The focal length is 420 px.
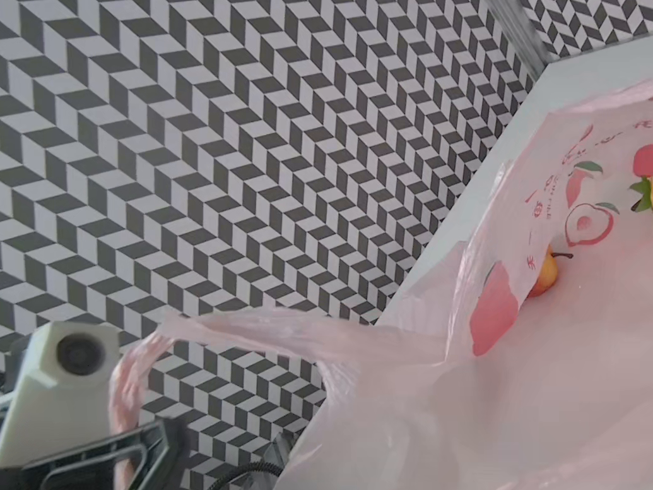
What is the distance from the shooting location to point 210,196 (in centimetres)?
61.7

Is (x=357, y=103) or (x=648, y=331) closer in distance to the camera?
(x=648, y=331)

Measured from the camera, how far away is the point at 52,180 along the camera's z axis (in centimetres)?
56.8

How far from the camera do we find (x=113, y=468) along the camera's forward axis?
197 mm

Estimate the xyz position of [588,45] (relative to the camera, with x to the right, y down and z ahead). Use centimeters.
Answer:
(39.1, -28.4, 57.9)

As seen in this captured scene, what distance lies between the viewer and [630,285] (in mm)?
287

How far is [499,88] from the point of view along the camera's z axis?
2.332 ft

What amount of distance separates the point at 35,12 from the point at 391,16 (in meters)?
0.409

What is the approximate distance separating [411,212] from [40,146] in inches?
18.19

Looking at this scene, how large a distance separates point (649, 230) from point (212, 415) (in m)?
0.622

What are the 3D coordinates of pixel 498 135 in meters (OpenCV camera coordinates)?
(0.311, -0.187, 0.725)

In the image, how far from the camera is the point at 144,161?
58.9 centimetres

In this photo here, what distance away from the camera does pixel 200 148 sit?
1.980 feet

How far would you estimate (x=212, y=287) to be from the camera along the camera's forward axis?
2.093 feet

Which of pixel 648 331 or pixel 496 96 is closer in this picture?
pixel 648 331

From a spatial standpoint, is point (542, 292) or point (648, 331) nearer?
point (648, 331)

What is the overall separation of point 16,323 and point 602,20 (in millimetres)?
816

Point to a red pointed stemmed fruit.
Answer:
(544, 276)
